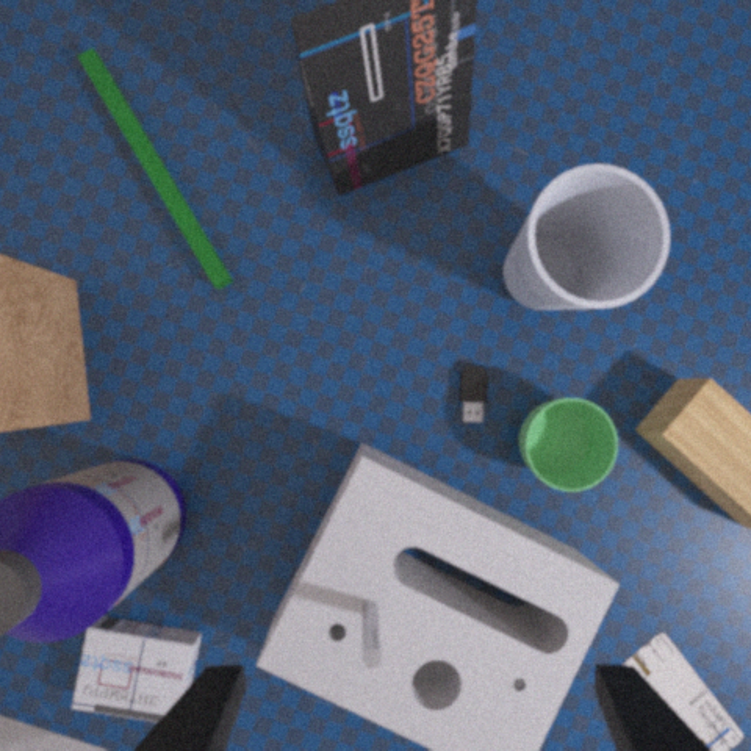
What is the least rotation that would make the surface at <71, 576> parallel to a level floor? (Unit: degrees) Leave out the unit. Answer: 55
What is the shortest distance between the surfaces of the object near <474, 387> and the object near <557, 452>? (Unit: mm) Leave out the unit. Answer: 24
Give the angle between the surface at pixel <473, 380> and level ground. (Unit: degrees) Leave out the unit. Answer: 1
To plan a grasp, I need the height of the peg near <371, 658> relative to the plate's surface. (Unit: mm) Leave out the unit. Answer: 60
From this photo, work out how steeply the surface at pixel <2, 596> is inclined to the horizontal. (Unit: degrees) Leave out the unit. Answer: 0
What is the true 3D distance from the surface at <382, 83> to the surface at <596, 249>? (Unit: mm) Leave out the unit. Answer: 150
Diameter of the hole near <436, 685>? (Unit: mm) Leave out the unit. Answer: 26
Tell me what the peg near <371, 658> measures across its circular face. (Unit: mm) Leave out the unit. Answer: 8
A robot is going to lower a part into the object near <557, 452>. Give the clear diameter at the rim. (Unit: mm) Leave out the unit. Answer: 50
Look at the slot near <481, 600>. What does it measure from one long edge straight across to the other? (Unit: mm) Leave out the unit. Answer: 21
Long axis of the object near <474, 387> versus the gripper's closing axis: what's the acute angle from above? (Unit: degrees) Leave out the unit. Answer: 87
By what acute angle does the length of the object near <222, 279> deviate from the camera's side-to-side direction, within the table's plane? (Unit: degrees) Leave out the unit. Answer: 59
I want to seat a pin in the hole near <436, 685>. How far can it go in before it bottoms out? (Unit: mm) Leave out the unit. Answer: 33
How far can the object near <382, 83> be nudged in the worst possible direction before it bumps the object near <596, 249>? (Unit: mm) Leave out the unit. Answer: 67
